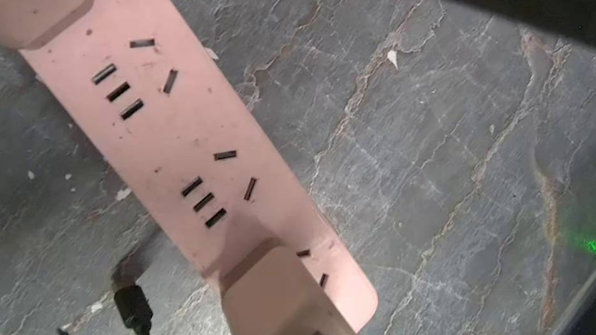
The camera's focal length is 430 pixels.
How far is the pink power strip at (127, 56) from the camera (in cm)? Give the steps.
Actual size ≈ 4.3 cm
Opposite edges: (62, 104), (182, 18)
Size in pixels = sqrt((182 - 62)^2 + (104 - 18)^2) = 148 px
Distance = focal length * actual size / size in pixels = 430 * 4.3 / 148 = 12.5 cm
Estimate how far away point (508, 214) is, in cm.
20.6
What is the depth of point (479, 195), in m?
0.201
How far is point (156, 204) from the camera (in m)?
0.133
